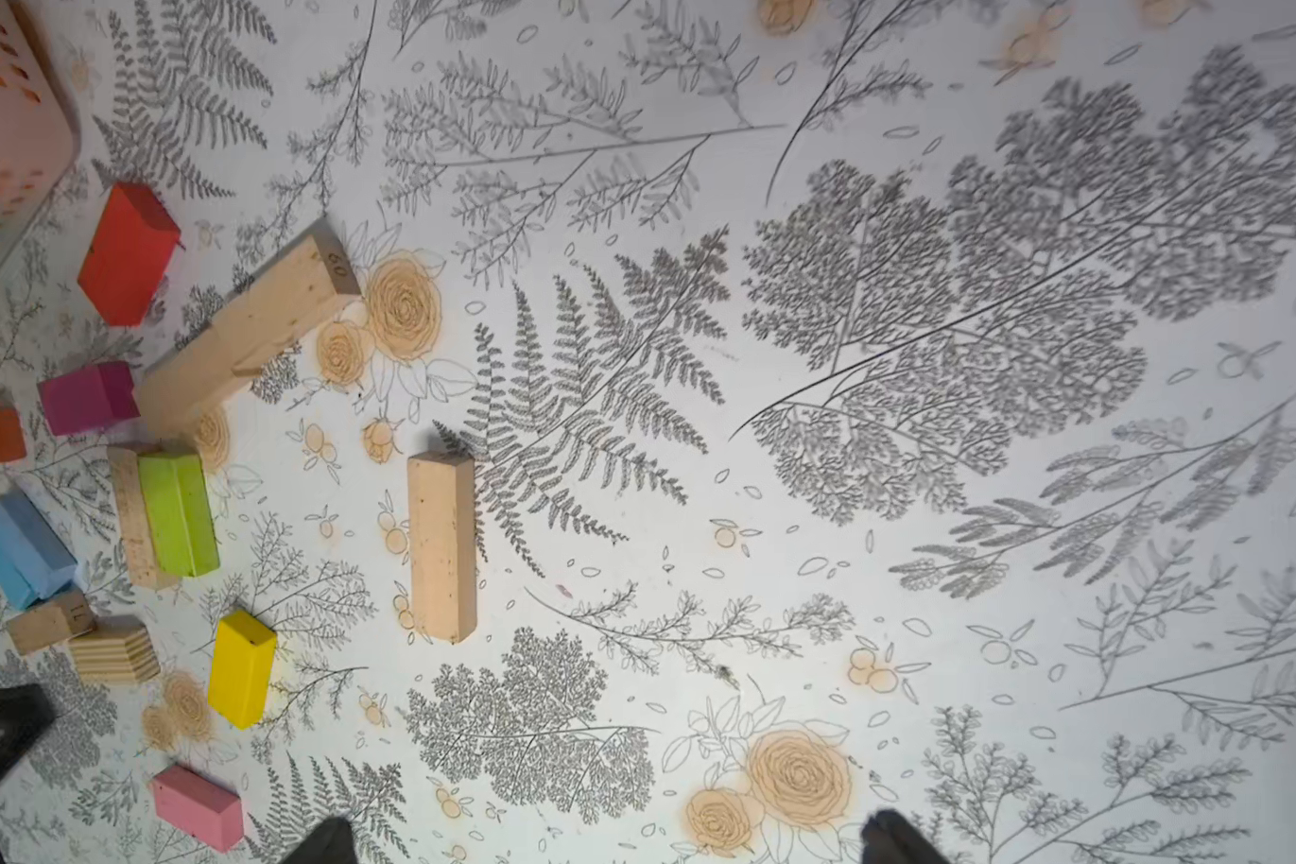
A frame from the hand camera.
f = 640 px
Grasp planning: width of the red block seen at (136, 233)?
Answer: 3.7 centimeters.
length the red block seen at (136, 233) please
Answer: 6.5 centimeters.
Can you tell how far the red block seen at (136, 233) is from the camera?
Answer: 29.9 centimeters.
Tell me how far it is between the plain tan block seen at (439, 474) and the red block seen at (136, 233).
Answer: 18.9 centimeters.
